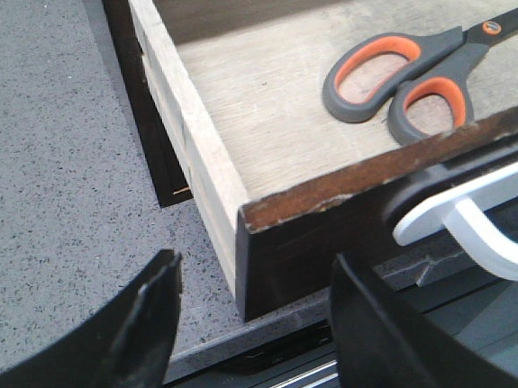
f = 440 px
Q: Should the scissors at [442, 58] be moved right in order to line up with the stationary gripper? Write 1 for yes and 0 for no.
A: 0
Q: Against the drawer at [242, 38], is the scissors at [442, 58] positioned right or left in this shot?
A: Right.
Q: Avoiding the drawer at [242, 38]: gripper up or down in frame?
A: Down.
